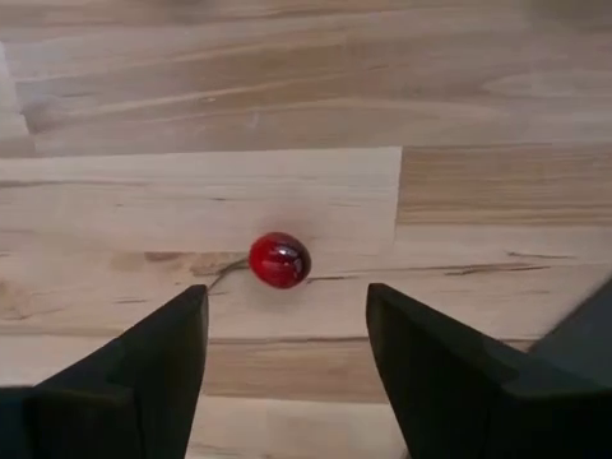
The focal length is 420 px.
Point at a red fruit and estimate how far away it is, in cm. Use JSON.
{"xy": [278, 254], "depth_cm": 15.8}
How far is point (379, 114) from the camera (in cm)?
14.7
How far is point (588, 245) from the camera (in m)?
0.160
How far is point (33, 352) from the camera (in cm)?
22.0
